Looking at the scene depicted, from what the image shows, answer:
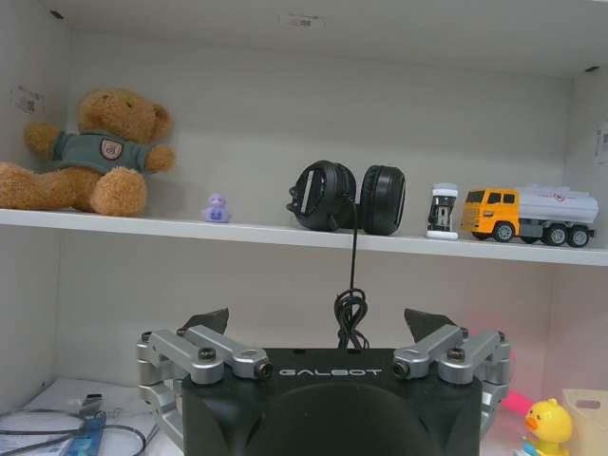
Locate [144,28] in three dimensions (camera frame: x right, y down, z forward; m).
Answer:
(-0.269, -0.352, 0.638)

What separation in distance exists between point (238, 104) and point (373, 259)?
389 mm

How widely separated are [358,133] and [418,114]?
121 mm

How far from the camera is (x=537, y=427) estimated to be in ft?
1.732

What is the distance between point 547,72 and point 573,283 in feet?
1.310

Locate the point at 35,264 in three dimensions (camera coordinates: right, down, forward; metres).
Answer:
(-0.446, 0.057, 0.622)

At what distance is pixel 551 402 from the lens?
0.536 meters

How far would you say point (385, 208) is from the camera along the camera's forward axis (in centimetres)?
49.7

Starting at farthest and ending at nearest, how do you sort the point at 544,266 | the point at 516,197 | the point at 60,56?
1. the point at 544,266
2. the point at 60,56
3. the point at 516,197

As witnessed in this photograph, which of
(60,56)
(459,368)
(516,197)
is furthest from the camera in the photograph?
(60,56)

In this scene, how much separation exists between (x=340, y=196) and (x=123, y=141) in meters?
0.369

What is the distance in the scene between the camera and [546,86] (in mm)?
716

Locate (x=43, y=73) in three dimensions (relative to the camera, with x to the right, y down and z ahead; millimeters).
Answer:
(-423, -259, 606)

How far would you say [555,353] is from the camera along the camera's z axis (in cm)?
71.1

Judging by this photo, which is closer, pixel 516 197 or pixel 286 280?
pixel 516 197

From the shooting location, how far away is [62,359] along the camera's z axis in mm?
700

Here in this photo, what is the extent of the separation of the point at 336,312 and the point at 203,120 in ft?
1.482

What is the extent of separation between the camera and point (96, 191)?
19.65 inches

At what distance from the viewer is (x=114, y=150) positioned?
1.902 feet

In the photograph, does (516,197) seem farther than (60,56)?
No

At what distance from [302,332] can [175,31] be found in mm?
592

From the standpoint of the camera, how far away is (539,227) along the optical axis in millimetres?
592
